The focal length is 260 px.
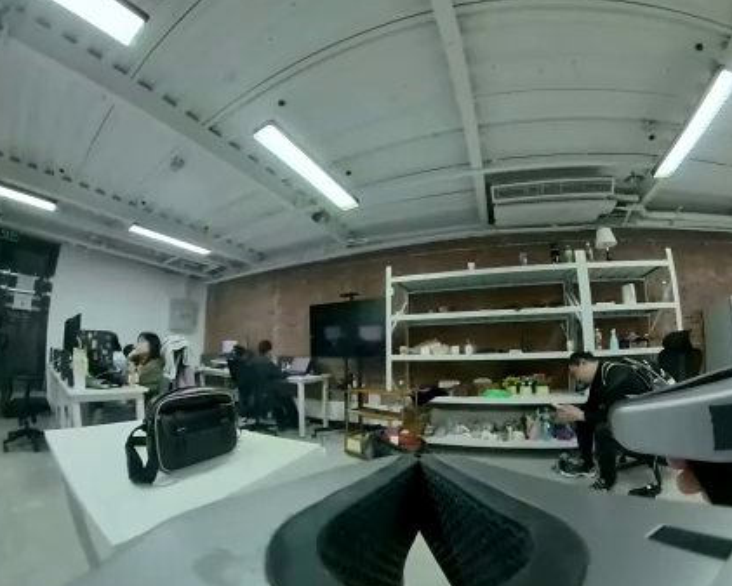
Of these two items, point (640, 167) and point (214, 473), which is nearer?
point (214, 473)

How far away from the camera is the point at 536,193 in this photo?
2.26m

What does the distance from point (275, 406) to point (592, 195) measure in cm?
430.7

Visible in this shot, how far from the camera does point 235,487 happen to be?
0.45 m

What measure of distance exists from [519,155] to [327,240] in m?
2.95

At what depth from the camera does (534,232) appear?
2.79 metres

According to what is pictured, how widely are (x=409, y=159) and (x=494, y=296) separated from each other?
1.78 m

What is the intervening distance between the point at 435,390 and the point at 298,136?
2.74m

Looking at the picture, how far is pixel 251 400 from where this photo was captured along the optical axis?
9.290 ft

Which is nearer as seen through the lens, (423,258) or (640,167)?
(640,167)

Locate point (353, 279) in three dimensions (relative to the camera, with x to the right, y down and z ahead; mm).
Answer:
(-178, -203, 3882)

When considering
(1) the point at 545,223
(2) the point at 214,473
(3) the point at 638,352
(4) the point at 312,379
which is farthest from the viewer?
(4) the point at 312,379

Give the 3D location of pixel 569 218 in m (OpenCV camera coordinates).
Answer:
(2.236, -0.931, 2.438)

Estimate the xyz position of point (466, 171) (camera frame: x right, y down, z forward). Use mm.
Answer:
(885, -1150, 2254)

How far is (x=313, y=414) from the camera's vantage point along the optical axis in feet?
11.88

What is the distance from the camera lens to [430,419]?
8.904 ft

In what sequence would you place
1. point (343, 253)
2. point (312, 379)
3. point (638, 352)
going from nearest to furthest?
point (638, 352)
point (312, 379)
point (343, 253)

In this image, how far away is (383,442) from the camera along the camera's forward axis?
5.682ft

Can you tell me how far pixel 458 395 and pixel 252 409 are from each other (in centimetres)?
229.7

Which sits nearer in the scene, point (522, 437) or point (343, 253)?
point (522, 437)

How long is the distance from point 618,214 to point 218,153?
4165 mm

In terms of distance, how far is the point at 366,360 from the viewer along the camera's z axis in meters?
3.47

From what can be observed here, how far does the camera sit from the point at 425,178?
245.8 centimetres
